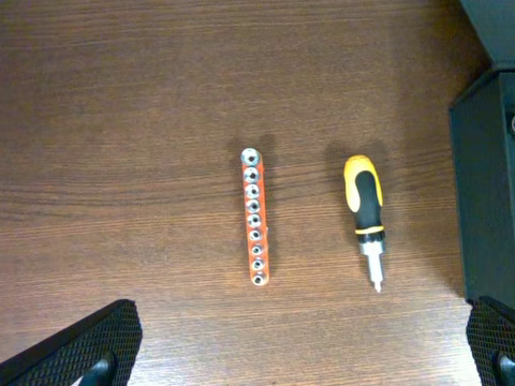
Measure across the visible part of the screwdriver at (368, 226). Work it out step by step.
Real span ≈ 12.1 cm
Endpoints: (357, 156), (379, 290)
Apparent span = √((379 − 357)² + (290 − 156)²) = 136 px
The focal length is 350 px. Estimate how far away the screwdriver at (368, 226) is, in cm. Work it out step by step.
Distance = focal length × real span / apparent span = 350 × 12.1 / 136 = 31.1 cm
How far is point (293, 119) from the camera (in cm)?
32.8
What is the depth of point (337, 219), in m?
0.32
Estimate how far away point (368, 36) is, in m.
0.33
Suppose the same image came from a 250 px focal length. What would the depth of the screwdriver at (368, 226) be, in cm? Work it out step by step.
Distance = focal length × real span / apparent span = 250 × 12.1 / 136 = 22.2 cm
